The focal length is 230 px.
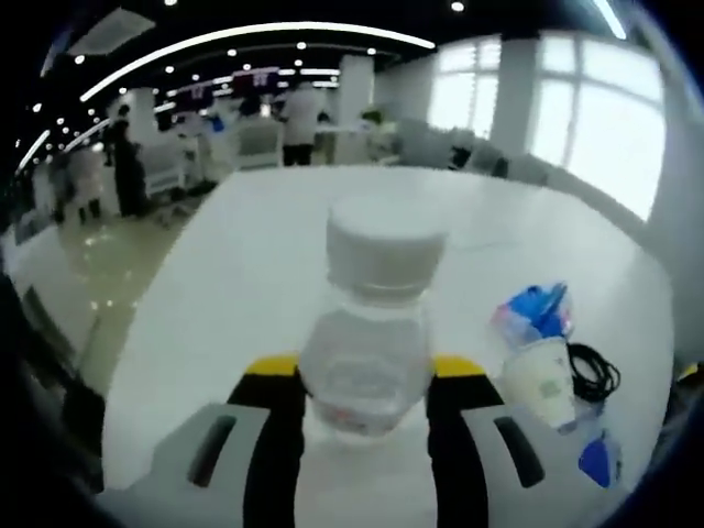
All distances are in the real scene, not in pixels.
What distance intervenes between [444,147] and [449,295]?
2.457m

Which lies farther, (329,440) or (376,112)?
(376,112)

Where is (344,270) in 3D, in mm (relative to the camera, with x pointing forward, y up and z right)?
(64, -3, -4)

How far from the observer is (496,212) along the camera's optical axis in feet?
2.000

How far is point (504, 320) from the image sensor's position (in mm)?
239

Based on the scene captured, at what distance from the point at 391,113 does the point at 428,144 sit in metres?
2.542

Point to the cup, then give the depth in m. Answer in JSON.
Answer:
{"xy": [542, 380], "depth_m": 0.131}

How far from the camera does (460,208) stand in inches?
23.16

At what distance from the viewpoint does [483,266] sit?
36.4cm

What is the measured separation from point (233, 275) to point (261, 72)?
9.737 ft

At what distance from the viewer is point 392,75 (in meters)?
4.136

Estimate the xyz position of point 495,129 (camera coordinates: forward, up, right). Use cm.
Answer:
(236.2, 171.6, 177.3)

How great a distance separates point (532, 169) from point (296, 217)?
1702 millimetres

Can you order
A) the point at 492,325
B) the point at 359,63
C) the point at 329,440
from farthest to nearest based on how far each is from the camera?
the point at 359,63, the point at 492,325, the point at 329,440

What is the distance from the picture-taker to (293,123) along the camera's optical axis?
6.798 ft

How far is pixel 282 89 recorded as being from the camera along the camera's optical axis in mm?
2144

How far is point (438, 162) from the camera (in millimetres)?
2095

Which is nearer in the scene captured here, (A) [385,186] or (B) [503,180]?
(A) [385,186]

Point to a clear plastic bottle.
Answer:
[369, 330]
